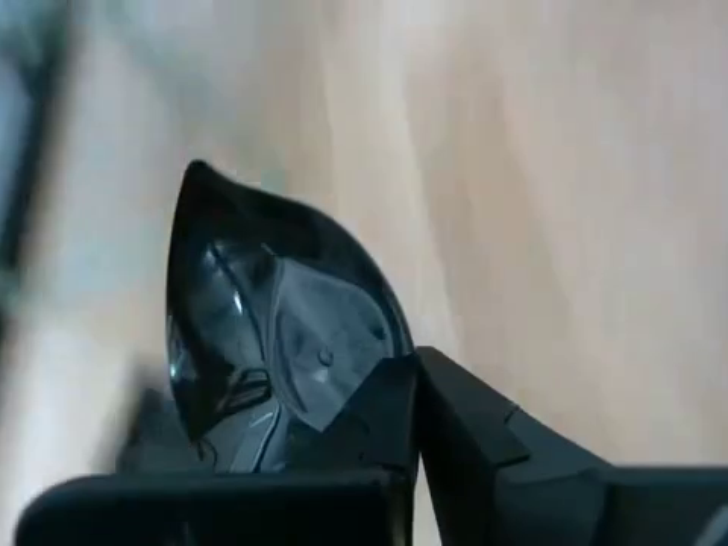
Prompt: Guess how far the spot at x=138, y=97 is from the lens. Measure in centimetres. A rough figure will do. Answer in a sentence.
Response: Relative to the camera, the spot at x=138, y=97 sits at a depth of 39 cm.

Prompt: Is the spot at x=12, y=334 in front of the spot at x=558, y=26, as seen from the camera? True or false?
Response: False

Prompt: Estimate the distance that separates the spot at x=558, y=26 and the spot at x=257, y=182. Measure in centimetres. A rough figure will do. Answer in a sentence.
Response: The spot at x=558, y=26 and the spot at x=257, y=182 sit about 19 cm from each other.

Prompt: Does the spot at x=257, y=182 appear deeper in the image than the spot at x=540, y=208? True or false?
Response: True

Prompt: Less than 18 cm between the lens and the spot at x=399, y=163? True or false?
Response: False

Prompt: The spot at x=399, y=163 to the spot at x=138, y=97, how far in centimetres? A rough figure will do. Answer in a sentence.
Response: Going straight from the spot at x=399, y=163 to the spot at x=138, y=97 covers 25 cm.

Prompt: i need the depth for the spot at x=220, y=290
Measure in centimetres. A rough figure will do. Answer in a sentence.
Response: In camera coordinates, the spot at x=220, y=290 has a depth of 13 cm.

